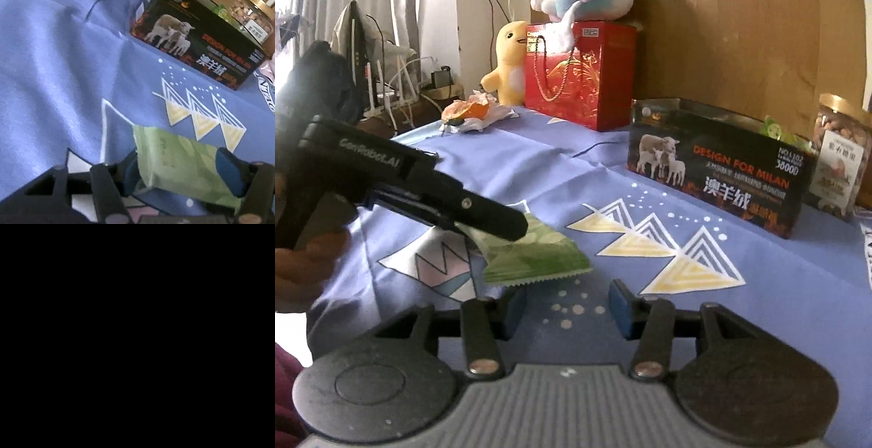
Query: How far does the green snack packet at (181, 165) lie from the point of view of this shot? Answer in cm.
Result: 13.3cm
Query: How far does the spot at pixel (4, 169) lie from the point of view of this shot? Answer in cm.
Result: 10.9cm
Query: How far does the blue cloth at (12, 50) lie from the point of view of this shot? Answer in cm.
Result: 15.7cm
Query: How far does the spot at pixel (188, 184) lie from the point of view of this shot? Answer in cm.
Result: 13.1cm
Query: How far does the spot at pixel (184, 129) lie from the point of view of this shot? Answer in cm.
Result: 21.4cm
